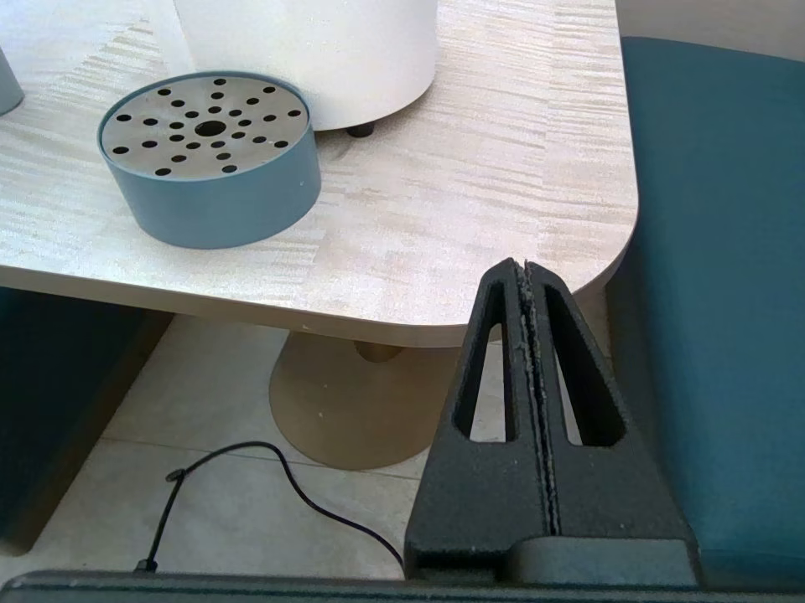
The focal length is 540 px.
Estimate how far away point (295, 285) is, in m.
0.299
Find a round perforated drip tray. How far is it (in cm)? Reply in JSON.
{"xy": [201, 128], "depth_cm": 32.0}
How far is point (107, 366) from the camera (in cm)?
94.8
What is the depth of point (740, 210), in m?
0.801
